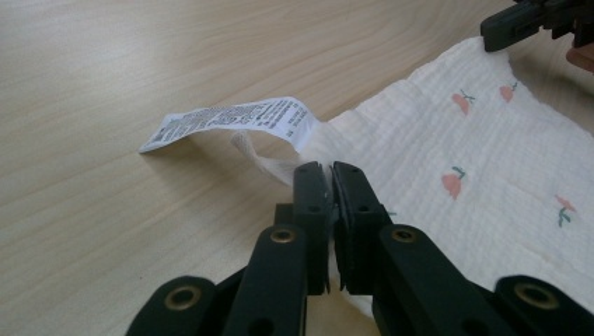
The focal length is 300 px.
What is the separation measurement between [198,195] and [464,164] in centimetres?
16.4

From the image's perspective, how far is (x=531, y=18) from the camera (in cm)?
24.0

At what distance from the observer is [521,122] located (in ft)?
0.80

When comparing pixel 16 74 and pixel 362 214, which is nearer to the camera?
pixel 362 214

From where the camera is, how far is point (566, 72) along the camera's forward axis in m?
0.34

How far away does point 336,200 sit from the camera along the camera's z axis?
0.09m

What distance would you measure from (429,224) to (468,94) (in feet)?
0.44

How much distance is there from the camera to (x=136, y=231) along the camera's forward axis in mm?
127

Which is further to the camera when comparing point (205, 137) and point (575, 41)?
point (575, 41)

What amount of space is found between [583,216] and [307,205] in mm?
216

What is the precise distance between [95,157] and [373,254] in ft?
0.44

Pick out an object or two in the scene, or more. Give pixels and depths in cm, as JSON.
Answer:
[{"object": "cloth", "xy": [449, 161], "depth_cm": 19.2}, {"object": "care label", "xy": [230, 121], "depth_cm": 13.2}]

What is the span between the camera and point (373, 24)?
11.47 inches

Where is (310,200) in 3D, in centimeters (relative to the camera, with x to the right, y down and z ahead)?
(0.4, 0.9, 8.4)

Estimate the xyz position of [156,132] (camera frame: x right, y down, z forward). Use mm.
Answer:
(-73, -18, 158)

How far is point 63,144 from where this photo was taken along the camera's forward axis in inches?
5.58

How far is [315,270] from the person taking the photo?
0.08 m

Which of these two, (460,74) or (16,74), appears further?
(460,74)
